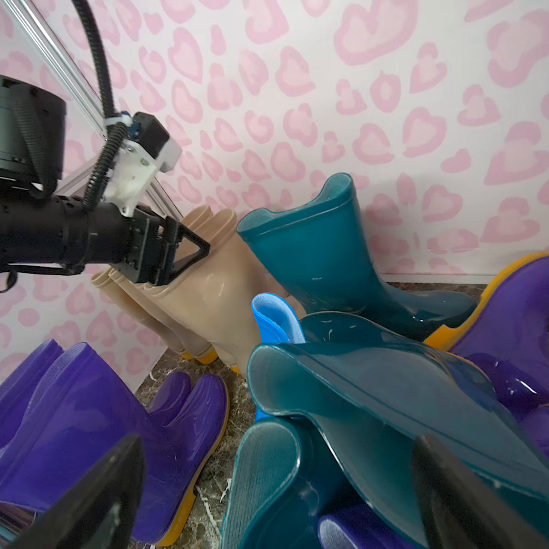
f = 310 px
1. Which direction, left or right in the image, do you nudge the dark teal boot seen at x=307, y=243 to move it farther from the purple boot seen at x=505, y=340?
Left
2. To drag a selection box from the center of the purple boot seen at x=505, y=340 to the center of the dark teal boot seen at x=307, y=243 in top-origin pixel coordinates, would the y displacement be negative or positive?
Negative
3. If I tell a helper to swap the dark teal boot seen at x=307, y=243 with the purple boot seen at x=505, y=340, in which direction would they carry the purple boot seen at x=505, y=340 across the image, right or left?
Left
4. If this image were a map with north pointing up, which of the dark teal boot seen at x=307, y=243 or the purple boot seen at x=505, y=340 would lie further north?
The dark teal boot
